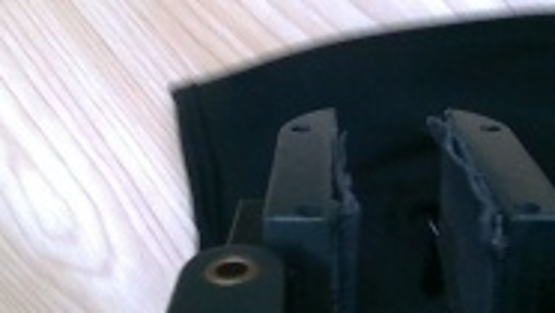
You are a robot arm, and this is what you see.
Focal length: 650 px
How far does the camera sit from the surface at [1, 308]?
Answer: About 181 mm from the camera.
distance camera the surface at [273, 28]
Answer: Somewhere near 183 mm.
In the actual world, the surface at [428, 219] is how far from the surface at [108, 225]?
Answer: Somewhere around 85 mm.
What's the distance from my viewpoint to the surface at [341, 93]?
Answer: It's 173 mm away.
At what distance from the camera does the surface at [413, 81] appear?
Answer: 170 mm.
Estimate how far from the lens the surface at [428, 219] is.
Answer: The surface at [428, 219] sits about 160 mm away.
